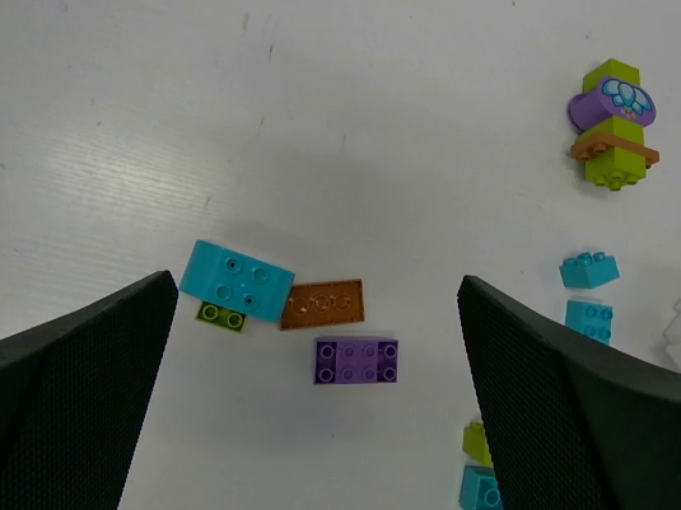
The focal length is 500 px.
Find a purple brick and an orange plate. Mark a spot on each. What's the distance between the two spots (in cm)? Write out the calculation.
Purple brick: at (349, 360), depth ~ 35.7 cm
Orange plate: at (326, 303), depth ~ 36.6 cm
Offset across the image ~ 4.3 cm
Depth offset = 36.6 - 35.7 = 0.9 cm
Total distance = sqrt(offset across the image**2 + depth offset**2) = sqrt(4.3**2 + 0.9**2) = 4.4 cm
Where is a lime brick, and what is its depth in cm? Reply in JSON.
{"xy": [614, 68], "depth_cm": 41.8}
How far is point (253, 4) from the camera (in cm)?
37.0
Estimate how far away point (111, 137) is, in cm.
33.8
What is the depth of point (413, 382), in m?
0.387
